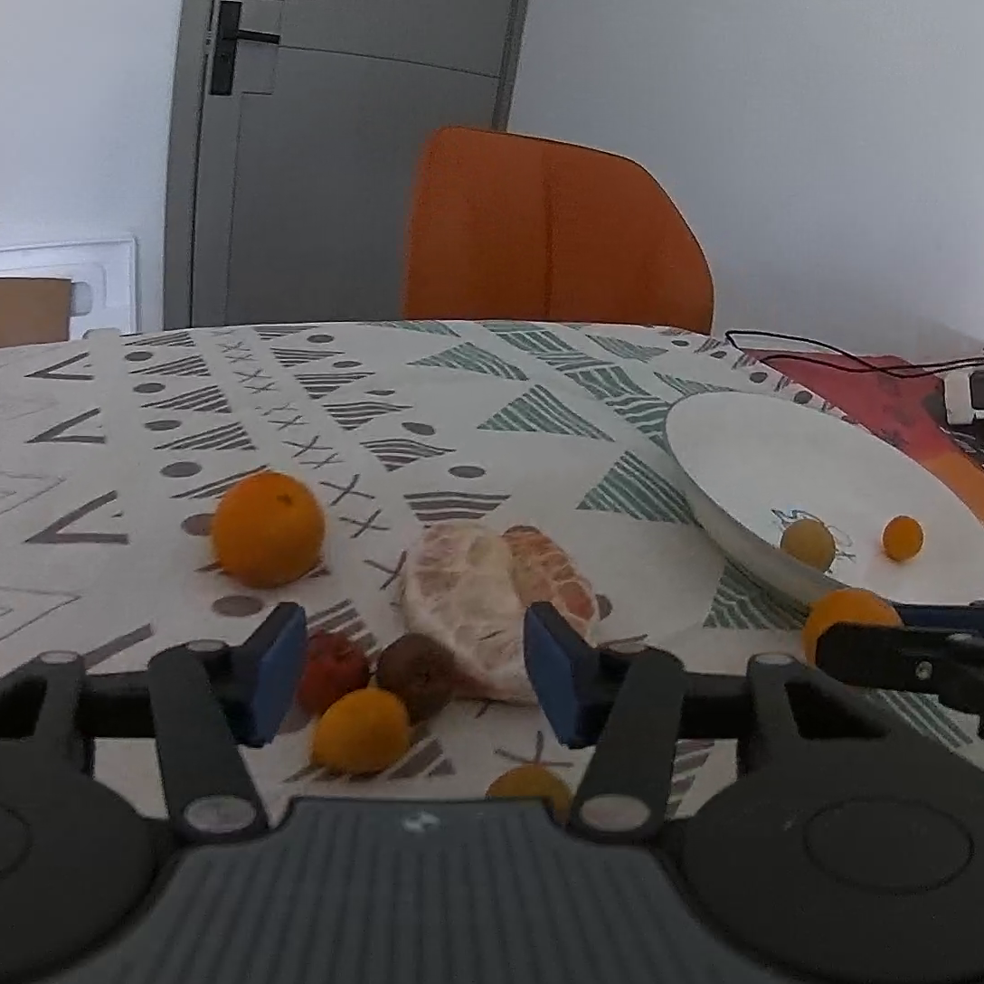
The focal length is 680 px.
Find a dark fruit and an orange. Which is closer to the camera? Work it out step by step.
Dark fruit: at (417, 667), depth ≈ 19.0 cm
Orange: at (267, 533), depth ≈ 22.5 cm
Comparison: 19.0 < 22.5
Closer to the camera: dark fruit
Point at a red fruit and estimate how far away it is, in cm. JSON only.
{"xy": [336, 667], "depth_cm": 18.7}
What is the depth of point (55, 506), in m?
0.25
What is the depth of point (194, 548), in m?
0.24
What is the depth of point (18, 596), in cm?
20.5
